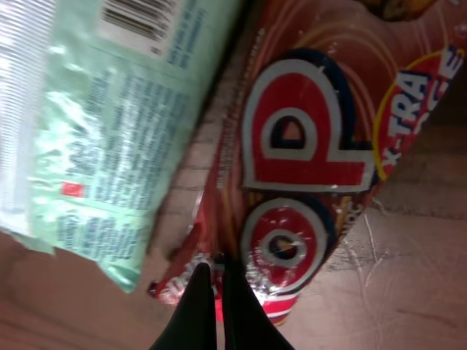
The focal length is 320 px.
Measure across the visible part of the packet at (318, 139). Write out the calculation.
True size ≈ 3.9 cm
Edge pixels: (241, 87), (382, 182)
Apparent size = √((382 − 241)² + (182 − 87)²) = 170 px
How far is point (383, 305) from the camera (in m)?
0.107
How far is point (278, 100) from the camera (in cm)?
7.1
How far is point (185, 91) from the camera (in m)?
0.080
